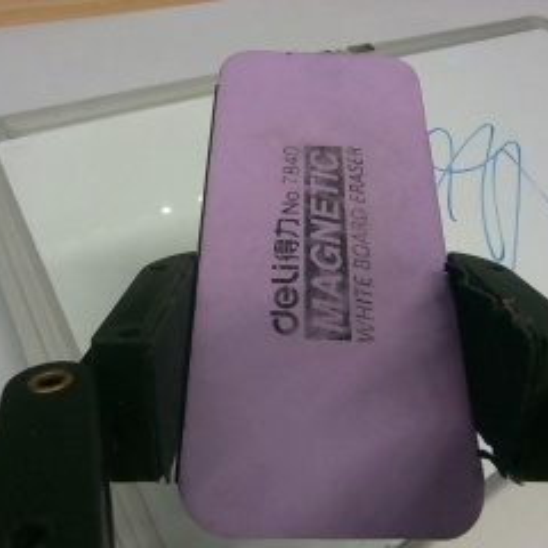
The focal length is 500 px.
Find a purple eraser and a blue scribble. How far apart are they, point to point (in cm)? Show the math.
Purple eraser: at (329, 450), depth ~ 8.3 cm
Blue scribble: at (496, 208), depth ~ 25.7 cm
Offset in the image plane ~ 12.4 cm
Depth offset = 25.7 - 8.3 = 17.4 cm
Distance = sqrt(offset in the image plane**2 + depth offset**2) = sqrt(12.4**2 + 17.4**2) = 21.4 cm
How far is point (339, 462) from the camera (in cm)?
8.2
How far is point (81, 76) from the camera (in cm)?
28.6
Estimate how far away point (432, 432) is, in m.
0.09
